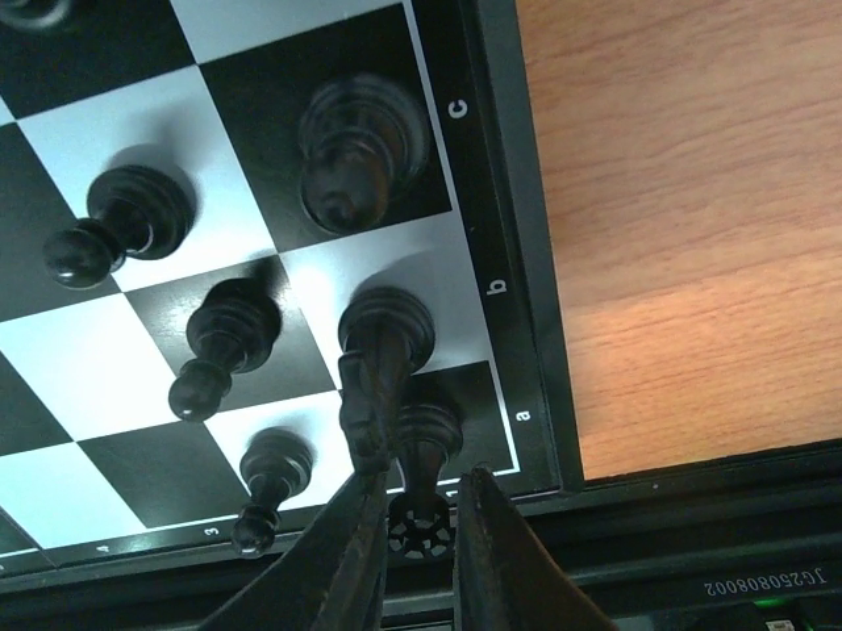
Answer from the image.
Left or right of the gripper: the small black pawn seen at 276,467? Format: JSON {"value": "left"}
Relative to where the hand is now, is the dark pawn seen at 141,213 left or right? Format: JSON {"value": "left"}
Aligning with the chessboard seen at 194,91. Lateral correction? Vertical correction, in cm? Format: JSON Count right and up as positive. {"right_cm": -3.6, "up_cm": 6.9}
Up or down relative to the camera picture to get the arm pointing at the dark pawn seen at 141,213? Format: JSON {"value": "up"}
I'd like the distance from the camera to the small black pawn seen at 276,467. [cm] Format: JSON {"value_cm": 11.1}
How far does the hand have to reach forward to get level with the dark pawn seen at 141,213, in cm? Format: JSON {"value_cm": 0.6}
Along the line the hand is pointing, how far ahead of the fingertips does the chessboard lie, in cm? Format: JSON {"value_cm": 1.3}
